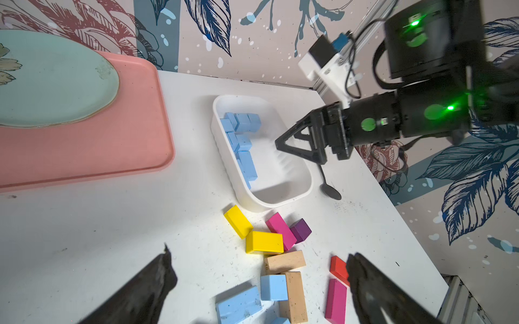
> So, are my fingers currently left of the blue cube @ column 274, row 292? Reply YES or NO.
YES
> To line up with the white tray @ column 283, row 182, should the gripper slide right or left?
Right
> With the plain wooden block @ column 292, row 307 as the fixed target, is the purple block @ column 300, row 228 moved down or up in the image?
Down
